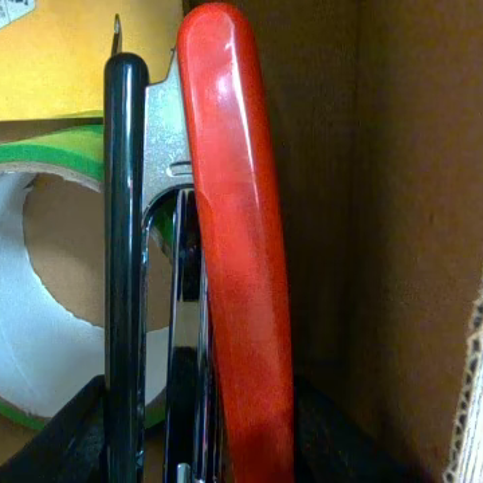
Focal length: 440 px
- In a horizontally flipped print of this photo, which half, right or left, should you tell a friend to check for the tape roll?
- right
- If the gripper's shell got scuffed by the tape roll, which side, right or left in the camera's view, would the scuff most likely be on?
- left
- In a list sorted by decreasing x-coordinate, would an object exactly at the image centre come before or after the yellow pack?
- before
